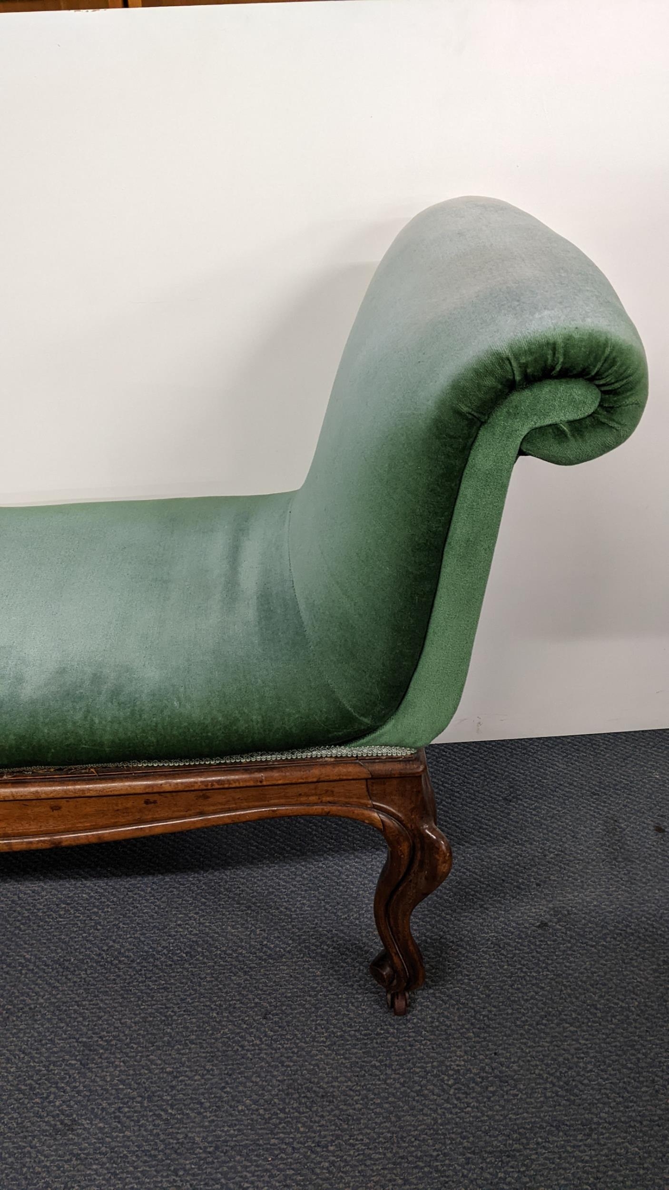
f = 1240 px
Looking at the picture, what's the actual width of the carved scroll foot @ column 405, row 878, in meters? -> approx. 0.07 m
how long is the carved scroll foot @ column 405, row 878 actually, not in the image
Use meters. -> approx. 0.27 m
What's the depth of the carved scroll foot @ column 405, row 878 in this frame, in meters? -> approx. 1.42 m
